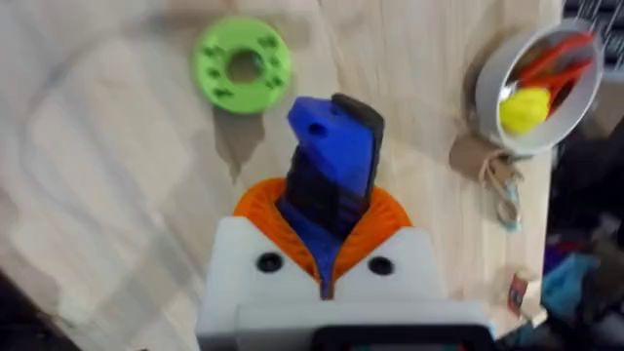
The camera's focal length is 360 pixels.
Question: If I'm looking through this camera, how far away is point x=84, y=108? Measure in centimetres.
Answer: ~31.6 centimeters

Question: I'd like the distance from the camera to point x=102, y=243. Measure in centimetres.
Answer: ~37.0 centimeters

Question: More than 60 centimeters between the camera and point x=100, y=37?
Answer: no

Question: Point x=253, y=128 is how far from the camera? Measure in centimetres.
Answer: ~37.6 centimeters

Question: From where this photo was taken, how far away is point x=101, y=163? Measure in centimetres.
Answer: ~33.8 centimeters

